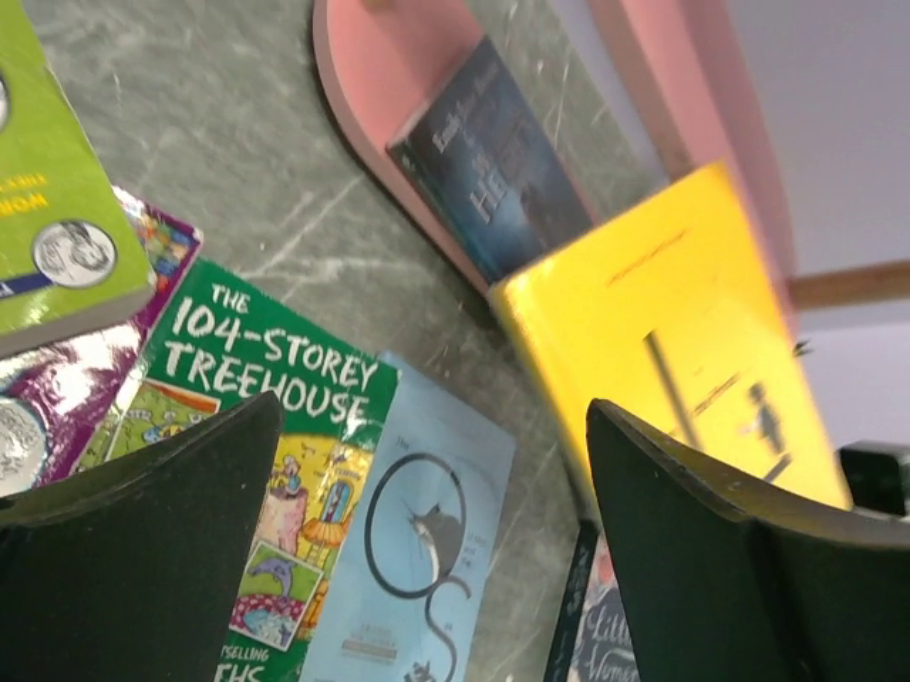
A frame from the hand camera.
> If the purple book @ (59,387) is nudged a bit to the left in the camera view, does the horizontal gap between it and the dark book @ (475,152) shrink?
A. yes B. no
B
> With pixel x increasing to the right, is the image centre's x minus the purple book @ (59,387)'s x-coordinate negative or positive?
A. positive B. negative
A
